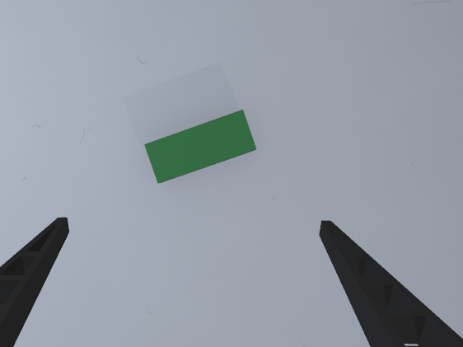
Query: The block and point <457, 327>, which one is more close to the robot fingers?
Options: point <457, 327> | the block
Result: the block
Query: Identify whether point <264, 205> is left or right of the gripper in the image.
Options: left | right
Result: right
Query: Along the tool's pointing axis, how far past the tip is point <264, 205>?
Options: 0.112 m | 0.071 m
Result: 0.071 m
